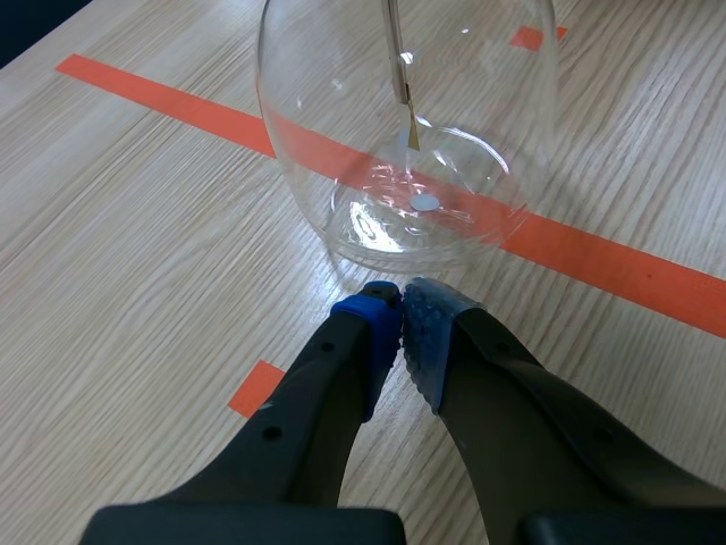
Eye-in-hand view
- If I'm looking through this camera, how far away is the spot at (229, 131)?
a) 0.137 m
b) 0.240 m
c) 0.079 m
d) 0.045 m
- b) 0.240 m
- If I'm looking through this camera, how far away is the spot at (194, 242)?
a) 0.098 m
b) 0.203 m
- b) 0.203 m
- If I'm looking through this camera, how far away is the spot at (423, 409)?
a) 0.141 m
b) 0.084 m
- a) 0.141 m
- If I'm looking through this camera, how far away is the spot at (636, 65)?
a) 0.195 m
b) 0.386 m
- a) 0.195 m
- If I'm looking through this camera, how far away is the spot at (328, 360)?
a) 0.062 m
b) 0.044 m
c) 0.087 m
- c) 0.087 m
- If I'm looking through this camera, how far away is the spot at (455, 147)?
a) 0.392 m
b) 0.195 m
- b) 0.195 m
